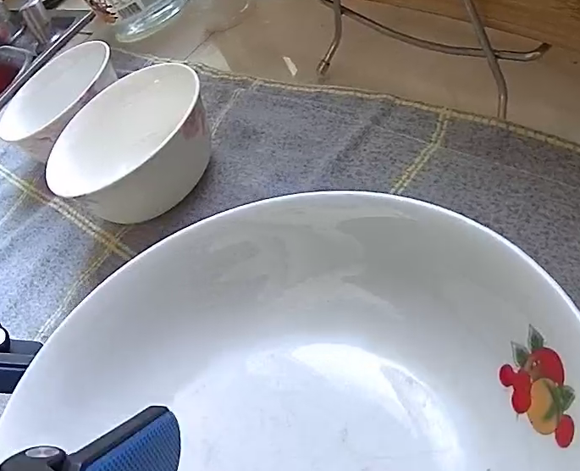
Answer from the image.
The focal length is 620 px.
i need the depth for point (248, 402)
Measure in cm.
17.0
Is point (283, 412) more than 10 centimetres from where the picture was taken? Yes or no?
Yes
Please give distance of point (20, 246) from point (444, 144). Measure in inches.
12.0
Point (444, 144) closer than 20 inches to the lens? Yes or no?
Yes
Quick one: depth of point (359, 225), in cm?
16.2
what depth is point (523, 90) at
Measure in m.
0.327
